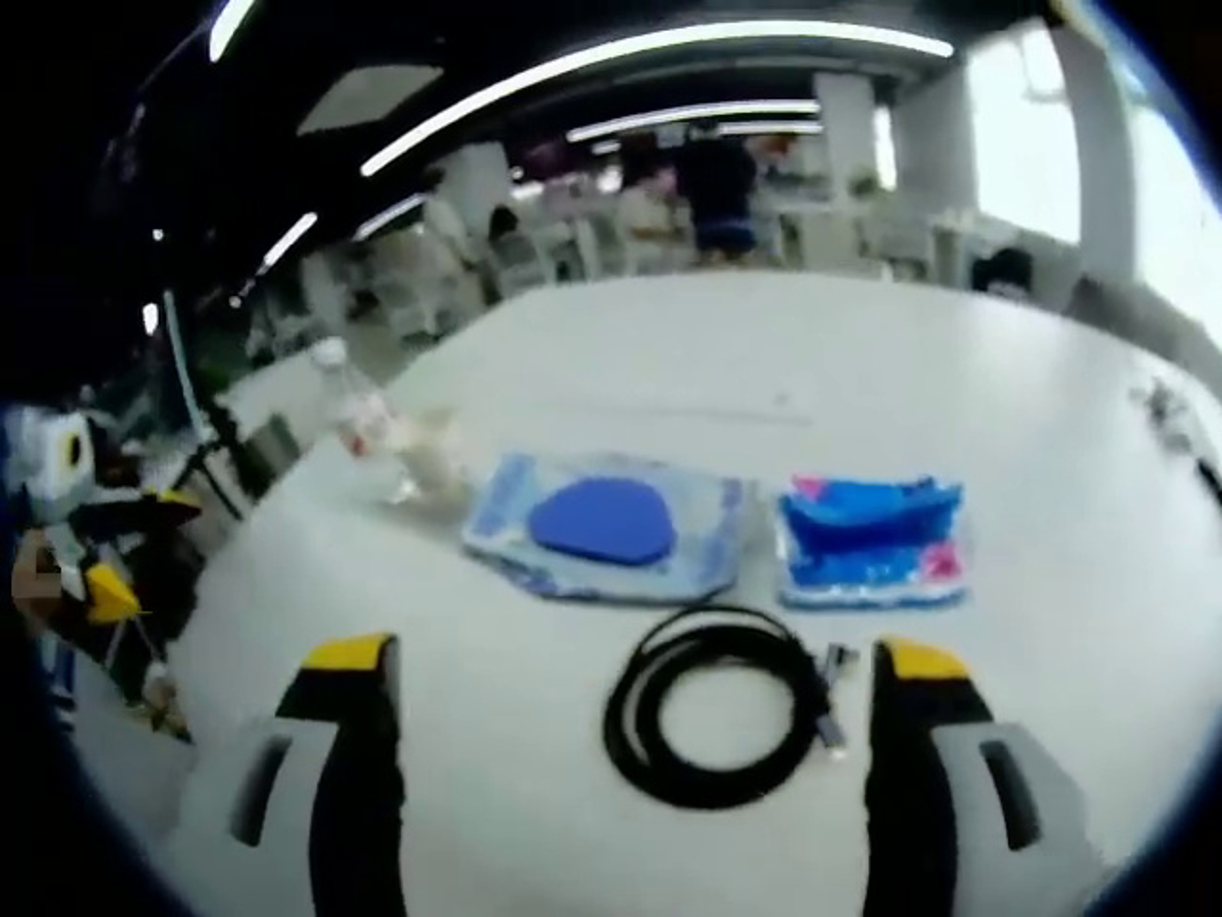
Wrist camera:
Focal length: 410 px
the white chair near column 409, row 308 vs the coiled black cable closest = the coiled black cable
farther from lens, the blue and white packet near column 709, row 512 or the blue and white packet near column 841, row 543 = the blue and white packet near column 709, row 512
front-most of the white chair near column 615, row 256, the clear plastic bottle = the clear plastic bottle
